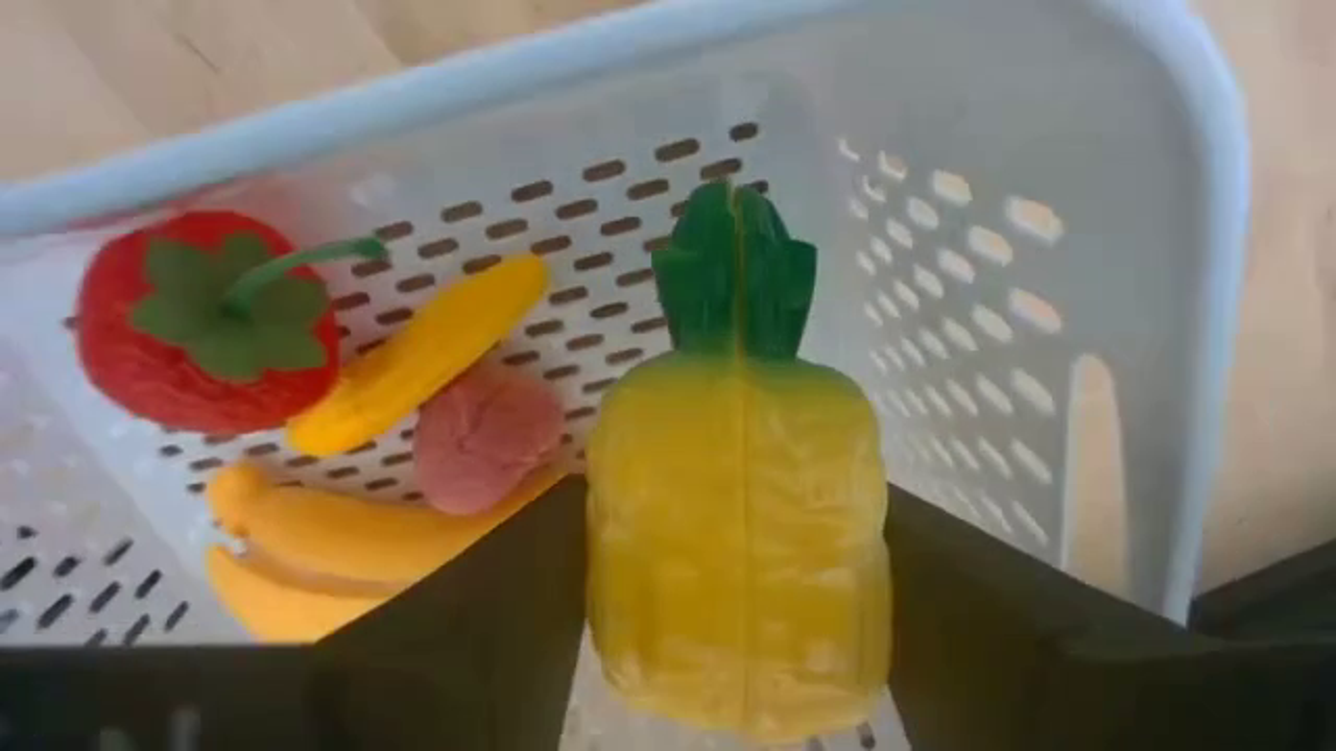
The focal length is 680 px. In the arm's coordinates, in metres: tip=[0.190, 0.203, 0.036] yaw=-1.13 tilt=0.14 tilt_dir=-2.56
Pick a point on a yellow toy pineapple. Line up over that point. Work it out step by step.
Yellow toy pineapple: at (729, 520)
Where the gripper would land: (728, 494)
Error right in the picture ≈ -0.003 m
Error up in the picture ≈ 0.013 m (measured in the arm's xy plane; from this camera angle, the point appears below the landing spot)
Picture right, in the arm's axes = (cos(yaw), sin(yaw)) = (cos(-1.13), sin(-1.13)) = (0.427, -0.904)
Picture up, in the arm's axes = (-sin(yaw), cos(yaw)) = (0.904, 0.427)
Move = error right * picture right + error up * picture up = -0.003 * (0.427, -0.904) + 0.013 * (0.904, 0.427) = (0.010, 0.008) m
Goal = tip + move = (0.190, 0.203) + (0.010, 0.008) = (0.200, 0.211) m
Distance to move = sqrt(0.010^2 + 0.008^2) = 0.013 m
Lined up to begin with (within 0.02 m)? 0.013 < 0.02, so yes
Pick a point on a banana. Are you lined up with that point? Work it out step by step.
Banana: at (314, 553)
Where the gripper would land: (728, 494)
Error right in the picture ≈ -0.084 m
Error up in the picture ≈ -0.032 m
Picture right, in the arm's axes = (cos(yaw), sin(yaw)) = (cos(-1.13), sin(-1.13)) = (0.427, -0.904)
Picture up, in the arm's axes = (-sin(yaw), cos(yaw)) = (0.904, 0.427)
Move = error right * picture right + error up * picture up = -0.084 * (0.427, -0.904) + (-0.032) * (0.904, 0.427) = (-0.065, 0.062) m
Goal = tip + move = (0.190, 0.203) + (-0.065, 0.062) = (0.125, 0.265) m
Distance to move = sqrt((-0.065)^2 + 0.062^2) = 0.090 m
Lined up (within 0.02 m)? 0.090 >= 0.02, so no
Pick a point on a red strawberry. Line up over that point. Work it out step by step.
Red strawberry: at (199, 324)
Where the gripper would land: (728, 494)
Error right in the picture ≈ -0.086 m
Error up in the picture ≈ 0.025 m
Picture right, in the arm's axes = (cos(yaw), sin(yaw)) = (cos(-1.13), sin(-1.13)) = (0.427, -0.904)
Picture up, in the arm's axes = (-sin(yaw), cos(yaw)) = (0.904, 0.427)
Move = error right * picture right + error up * picture up = -0.086 * (0.427, -0.904) + 0.025 * (0.904, 0.427) = (-0.014, 0.088) m
Goal = tip + move = (0.190, 0.203) + (-0.014, 0.088) = (0.176, 0.291) m
Distance to move = sqrt((-0.014)^2 + 0.088^2) = 0.089 m
Lined up to begin with (within 0.02 m)? 0.089 >= 0.02, so no
